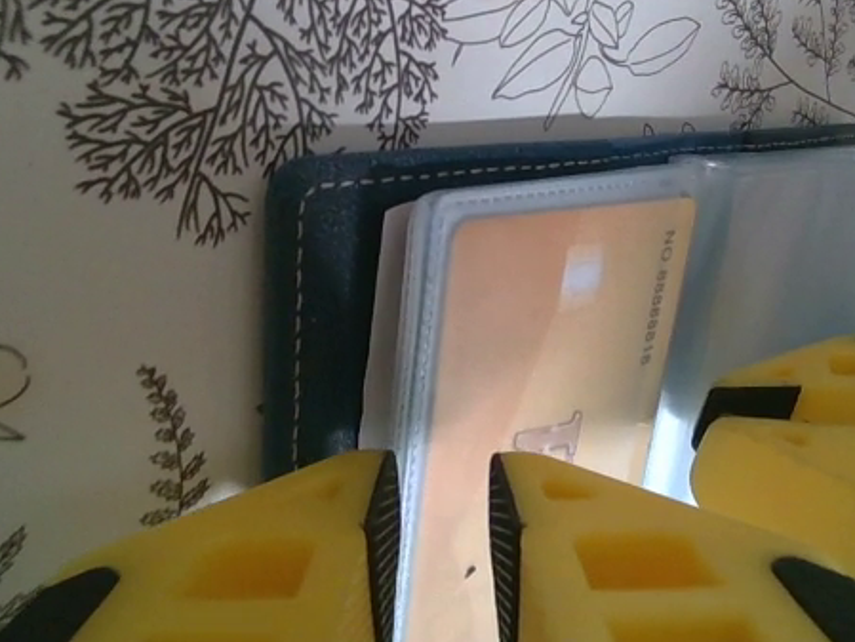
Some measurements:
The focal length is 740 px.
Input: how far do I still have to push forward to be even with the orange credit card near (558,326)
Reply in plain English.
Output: Approx. 25mm.
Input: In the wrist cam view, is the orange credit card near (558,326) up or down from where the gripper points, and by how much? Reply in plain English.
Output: Shift 6mm up to line up.
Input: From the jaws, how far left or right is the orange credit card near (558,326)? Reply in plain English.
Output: Around 18mm to the right.
